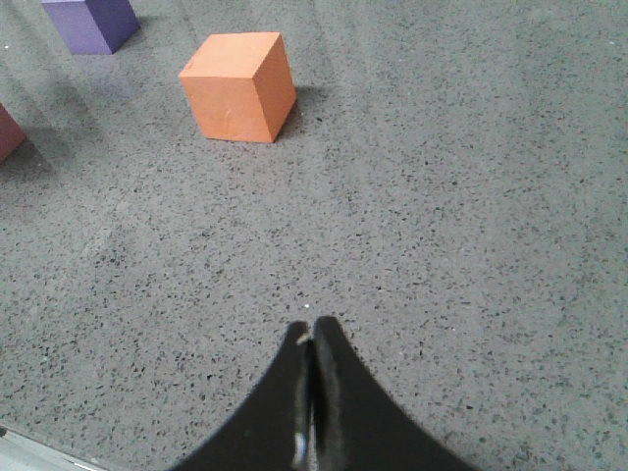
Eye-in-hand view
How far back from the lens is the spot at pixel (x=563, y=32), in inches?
15.9in or so.
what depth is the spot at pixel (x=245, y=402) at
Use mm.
Close to 79mm.
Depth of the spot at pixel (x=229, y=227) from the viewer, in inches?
Somewhere near 12.9in.
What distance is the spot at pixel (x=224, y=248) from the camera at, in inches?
12.5in or so.
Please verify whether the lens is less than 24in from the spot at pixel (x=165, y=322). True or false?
true
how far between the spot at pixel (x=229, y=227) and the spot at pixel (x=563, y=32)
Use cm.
Around 31.8cm.
